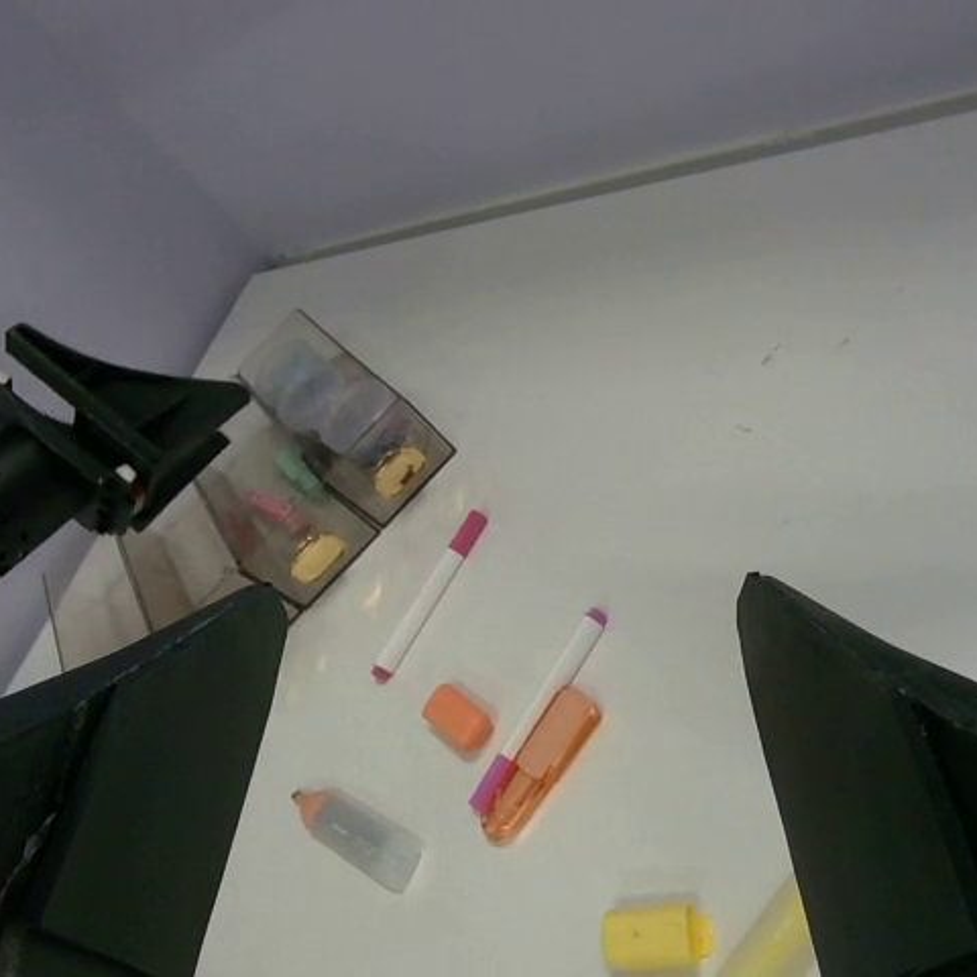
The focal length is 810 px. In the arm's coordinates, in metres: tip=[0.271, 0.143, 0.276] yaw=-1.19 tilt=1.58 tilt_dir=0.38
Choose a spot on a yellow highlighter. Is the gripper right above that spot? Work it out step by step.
Yellow highlighter: pixel (644, 937)
Where the gripper would land: (843, 898)
Gap right in the picture ≈ -0.079 m
Gap up in the picture ≈ -0.008 m
Picture right, in the arm's axes = (cos(yaw), sin(yaw)) = (cos(-1.19), sin(-1.19)) = (0.372, -0.928)
Picture up, in the arm's axes = (-sin(yaw), cos(yaw)) = (0.928, 0.372)
Move = gap right × picture right + gap up × picture up = -0.079 × (0.372, -0.928) + (-0.008) × (0.928, 0.372) = (-0.037, 0.070) m
Goal = tip + move = (0.271, 0.143) + (-0.037, 0.070) = (0.234, 0.213) m
Distance to move = √((-0.037)² + 0.070²) = 0.079 m
Lined up (within 0.02 m)? 0.079 ≥ 0.02, so no
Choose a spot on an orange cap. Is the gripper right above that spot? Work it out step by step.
Orange cap: pixel (454, 713)
Where the gripper would land: (843, 898)
Gap right in the picture ≈ -0.177 m
Gap up in the picture ≈ 0.111 m
Picture right, in the arm's axes = (cos(yaw), sin(yaw)) = (cos(-1.19), sin(-1.19)) = (0.372, -0.928)
Picture up, in the arm's axes = (-sin(yaw), cos(yaw)) = (0.928, 0.372)
Move = gap right × picture right + gap up × picture up = -0.177 × (0.372, -0.928) + 0.111 × (0.928, 0.372) = (0.037, 0.206) m
Goal = tip + move = (0.271, 0.143) + (0.037, 0.206) = (0.308, 0.349) m
Distance to move = √(0.037² + 0.206²) = 0.209 m
Lined up (within 0.02 m)? 0.209 ≥ 0.02, so no
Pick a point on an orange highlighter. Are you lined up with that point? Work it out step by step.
Orange highlighter: pixel (570, 717)
Where the gripper would land: (843, 898)
Gap right in the picture ≈ -0.108 m
Gap up in the picture ≈ 0.094 m
Picture right, in the arm's axes = (cos(yaw), sin(yaw)) = (cos(-1.19), sin(-1.19)) = (0.372, -0.928)
Picture up, in the arm's axes = (-sin(yaw), cos(yaw)) = (0.928, 0.372)
Move = gap right × picture right + gap up × picture up = -0.108 × (0.372, -0.928) + 0.094 × (0.928, 0.372) = (0.047, 0.135) m
Goal = tip + move = (0.271, 0.143) + (0.047, 0.135) = (0.318, 0.278) m
Distance to move = √(0.047² + 0.135²) = 0.143 m
Lined up (within 0.02 m)? 0.143 ≥ 0.02, so no
